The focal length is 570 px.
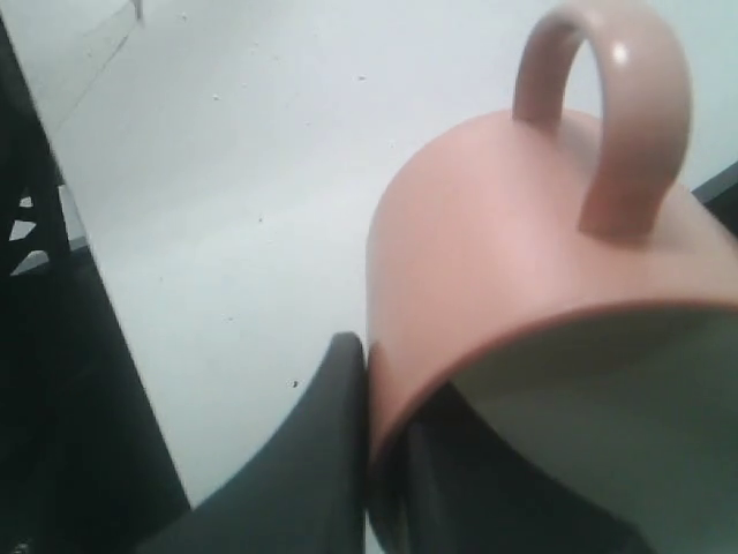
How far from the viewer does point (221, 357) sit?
1.002 feet

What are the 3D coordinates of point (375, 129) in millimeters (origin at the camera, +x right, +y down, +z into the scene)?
(4, -64, 298)

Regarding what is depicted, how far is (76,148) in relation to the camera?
30.4 centimetres

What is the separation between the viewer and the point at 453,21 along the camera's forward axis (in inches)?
11.58

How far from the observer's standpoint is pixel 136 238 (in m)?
0.305

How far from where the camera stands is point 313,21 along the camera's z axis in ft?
0.972

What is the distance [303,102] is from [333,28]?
4.1 centimetres

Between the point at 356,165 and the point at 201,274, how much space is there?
101mm

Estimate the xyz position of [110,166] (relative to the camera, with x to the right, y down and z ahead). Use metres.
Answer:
(-0.136, -0.045, 0.303)

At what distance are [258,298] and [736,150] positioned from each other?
258mm

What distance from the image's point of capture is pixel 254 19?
0.297m

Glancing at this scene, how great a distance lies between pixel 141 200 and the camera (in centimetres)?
30.4

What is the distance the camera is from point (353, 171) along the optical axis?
0.299 m

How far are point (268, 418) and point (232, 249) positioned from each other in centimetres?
9.2

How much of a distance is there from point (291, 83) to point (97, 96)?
4.04 inches

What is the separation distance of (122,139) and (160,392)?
0.448ft

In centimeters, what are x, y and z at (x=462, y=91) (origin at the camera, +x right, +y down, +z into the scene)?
(5.0, -8.3, 29.6)

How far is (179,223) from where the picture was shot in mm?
303
